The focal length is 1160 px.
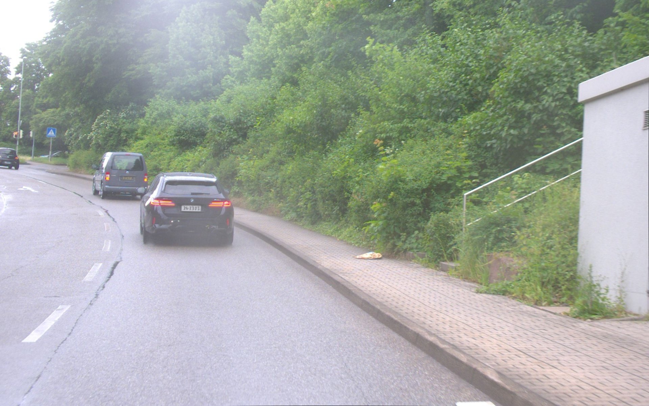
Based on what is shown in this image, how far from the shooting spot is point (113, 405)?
7.78m

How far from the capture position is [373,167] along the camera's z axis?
25612 mm

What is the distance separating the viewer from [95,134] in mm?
76300

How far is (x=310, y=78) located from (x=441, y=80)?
69.6 ft

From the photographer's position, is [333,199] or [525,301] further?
[333,199]

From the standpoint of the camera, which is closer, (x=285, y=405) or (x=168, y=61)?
(x=285, y=405)

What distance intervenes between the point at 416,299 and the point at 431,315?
155 centimetres

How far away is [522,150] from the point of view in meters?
20.4

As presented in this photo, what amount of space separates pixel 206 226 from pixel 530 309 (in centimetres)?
1145

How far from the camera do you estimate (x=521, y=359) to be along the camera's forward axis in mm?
9055

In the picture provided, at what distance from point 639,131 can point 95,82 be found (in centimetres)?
6995

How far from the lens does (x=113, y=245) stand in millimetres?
23108

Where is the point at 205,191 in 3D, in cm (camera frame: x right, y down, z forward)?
(-235, -15, 2329)

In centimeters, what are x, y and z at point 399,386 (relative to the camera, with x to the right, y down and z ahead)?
(57, 138, 860)

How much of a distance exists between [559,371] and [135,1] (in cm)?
6934

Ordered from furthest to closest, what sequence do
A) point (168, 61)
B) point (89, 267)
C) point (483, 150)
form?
point (168, 61) > point (483, 150) > point (89, 267)

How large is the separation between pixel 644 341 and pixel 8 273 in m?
10.2

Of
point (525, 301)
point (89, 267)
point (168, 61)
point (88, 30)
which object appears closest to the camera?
point (525, 301)

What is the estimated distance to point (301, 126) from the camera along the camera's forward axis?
3274cm

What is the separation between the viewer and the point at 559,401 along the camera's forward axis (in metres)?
7.42

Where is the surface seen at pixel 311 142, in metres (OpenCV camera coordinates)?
(-0.31, -1.59, 33.23)

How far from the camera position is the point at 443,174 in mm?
20415

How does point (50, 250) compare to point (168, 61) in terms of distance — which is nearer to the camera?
point (50, 250)
